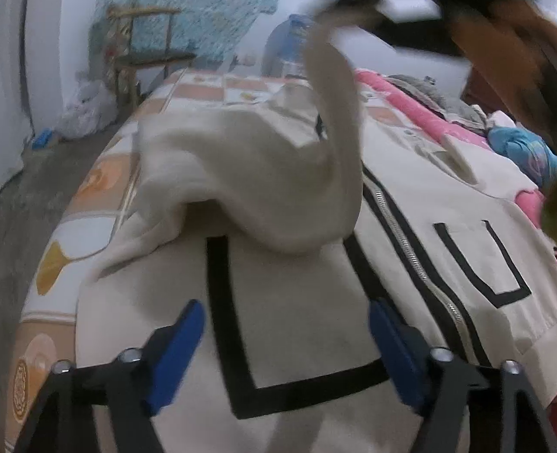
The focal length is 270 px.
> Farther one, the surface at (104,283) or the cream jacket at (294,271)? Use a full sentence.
When the surface at (104,283) and the cream jacket at (294,271) are compared by camera distance, the farther is the cream jacket at (294,271).
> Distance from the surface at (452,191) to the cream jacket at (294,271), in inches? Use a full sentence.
The cream jacket at (294,271) and the surface at (452,191) sit about 11.9 in from each other.
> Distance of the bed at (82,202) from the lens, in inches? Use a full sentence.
The picture puts the bed at (82,202) at a depth of 7.7 in.
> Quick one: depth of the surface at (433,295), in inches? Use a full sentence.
The surface at (433,295) lies at roughly 7.2 in from the camera.
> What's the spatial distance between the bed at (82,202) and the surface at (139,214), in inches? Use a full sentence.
The actual distance between the bed at (82,202) and the surface at (139,214) is close to 3.3 in.
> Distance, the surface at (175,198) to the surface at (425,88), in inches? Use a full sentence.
The surface at (175,198) and the surface at (425,88) sit about 35.4 in from each other.
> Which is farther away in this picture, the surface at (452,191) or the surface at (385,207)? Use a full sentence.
Out of the surface at (452,191) and the surface at (385,207), the one further from the camera is the surface at (452,191).
